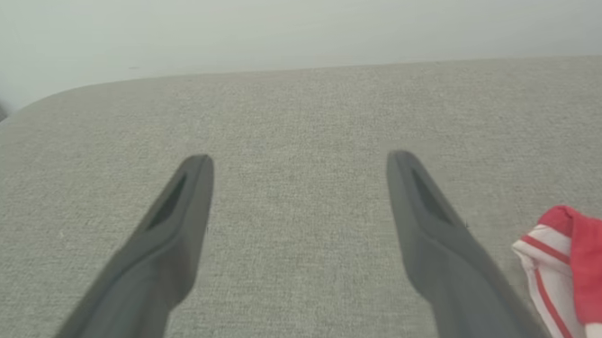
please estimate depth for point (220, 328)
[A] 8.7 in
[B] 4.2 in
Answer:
[A]
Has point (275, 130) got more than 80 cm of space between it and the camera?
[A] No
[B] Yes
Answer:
[A]
